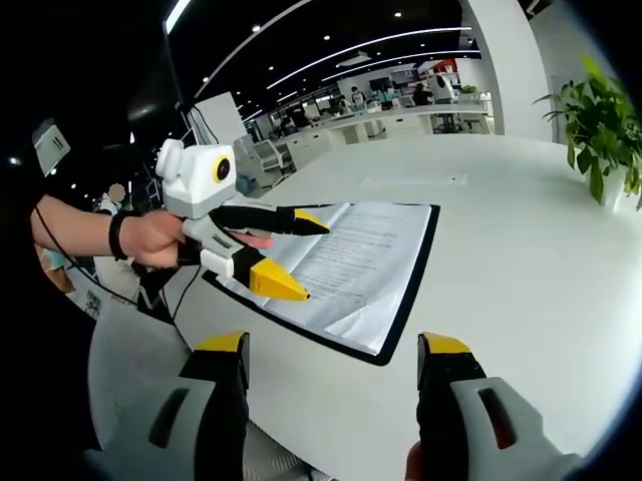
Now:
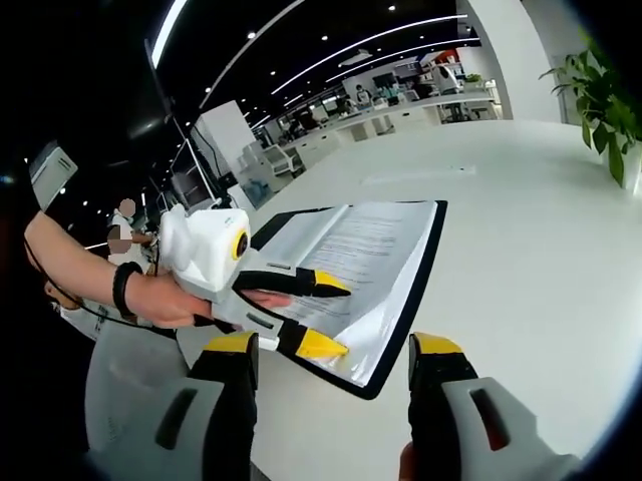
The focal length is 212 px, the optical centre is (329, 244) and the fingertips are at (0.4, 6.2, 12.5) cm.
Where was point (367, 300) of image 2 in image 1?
[371, 283]
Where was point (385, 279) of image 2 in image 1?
[387, 267]
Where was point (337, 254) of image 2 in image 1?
[342, 244]
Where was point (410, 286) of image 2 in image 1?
[409, 276]
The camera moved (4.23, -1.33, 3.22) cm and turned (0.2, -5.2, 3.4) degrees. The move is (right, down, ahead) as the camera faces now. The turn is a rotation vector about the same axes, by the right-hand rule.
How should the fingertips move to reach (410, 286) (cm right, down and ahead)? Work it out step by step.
In image 1: (409, 276)
Lens distortion: small
Corrected for the turn = (409, 276) rotated by (-0.2, 5.2, -3.4) degrees = (434, 272)
Shift in x = 434 − 410 = 24 px
Pixels from centre = 434 − 329 = 105 px
Depth = (focal length × move right − pixels from centre × move ahead) ÷ shift = (212 × 4.23 − 105 × 3.22) ÷ 24 = (896.76 − 338.1) ÷ 24 = 558.66 ÷ 24 = 23.3 cm
Right of the camera ≈ 9.6 cm
Down from the camera ≈ 4.9 cm
From the fingertips = (right, down, depth) − fingertips = (9.6, 4.9, 23.3) − (0.4, 6.2, 12.5) = (9.2, -1.3, 10.8) cm
Between the fingers? no
